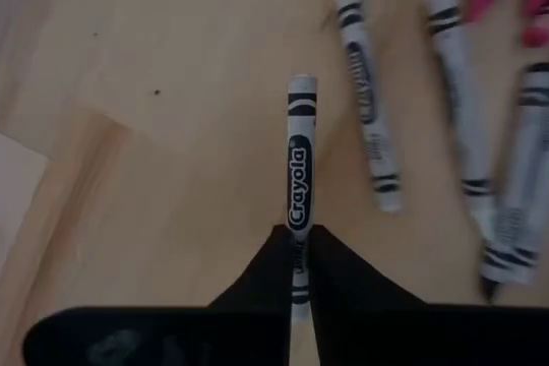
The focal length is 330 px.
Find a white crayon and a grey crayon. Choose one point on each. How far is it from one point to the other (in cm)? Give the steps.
White crayon: pixel (536, 90), depth ≈ 11.6 cm
Grey crayon: pixel (445, 24), depth ≈ 11.4 cm
Gap in the image plane ≈ 4.0 cm
Depth gap = 11.6 − 11.4 = 0.2 cm
Total distance = √(gap in the image plane² + depth gap²) = √(4.0² + 0.2²) = 4.0 cm
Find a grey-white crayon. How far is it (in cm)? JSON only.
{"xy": [301, 140], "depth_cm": 9.6}
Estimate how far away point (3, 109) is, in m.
0.127
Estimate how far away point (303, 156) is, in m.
0.097
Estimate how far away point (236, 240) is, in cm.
13.2
